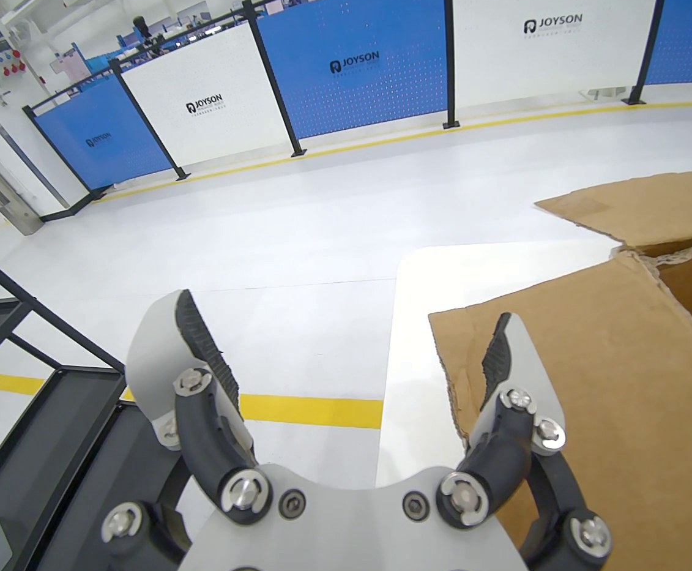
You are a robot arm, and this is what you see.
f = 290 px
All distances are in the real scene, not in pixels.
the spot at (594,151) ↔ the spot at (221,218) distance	2.59 m
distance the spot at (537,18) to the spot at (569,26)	0.24 m
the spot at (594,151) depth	1.79 m
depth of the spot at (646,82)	2.07 m
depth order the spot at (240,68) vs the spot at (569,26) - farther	The spot at (240,68)
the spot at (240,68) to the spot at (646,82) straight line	3.24 m
